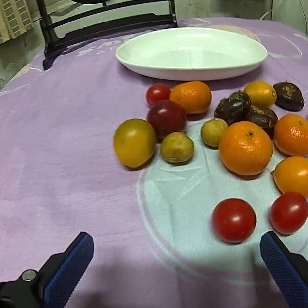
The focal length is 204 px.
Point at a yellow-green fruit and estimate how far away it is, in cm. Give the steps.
Location: (135, 142)
Endpoints: (124, 121), (145, 163)
Apparent span = √((145 − 124)² + (163 − 121)²) = 47 px
Real span ≈ 4.0 cm
Depth = focal length × real span ÷ apparent span = 204 × 4.0 ÷ 47 = 17.4 cm
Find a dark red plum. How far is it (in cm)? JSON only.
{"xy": [166, 119], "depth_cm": 17.7}
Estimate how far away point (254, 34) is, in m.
0.400
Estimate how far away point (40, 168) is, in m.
0.184
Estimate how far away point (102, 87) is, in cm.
27.4
